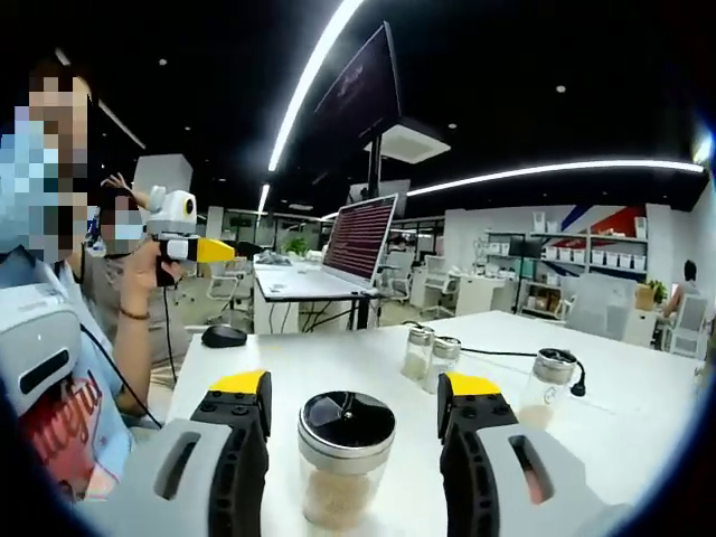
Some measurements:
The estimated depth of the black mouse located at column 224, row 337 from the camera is 1.3ft.
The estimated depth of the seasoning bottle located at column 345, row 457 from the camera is 0.3ft.
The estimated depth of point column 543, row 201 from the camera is 12.3ft.
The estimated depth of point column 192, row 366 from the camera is 1.0ft.
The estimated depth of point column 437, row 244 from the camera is 16.7ft.
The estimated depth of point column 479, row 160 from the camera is 10.4ft.
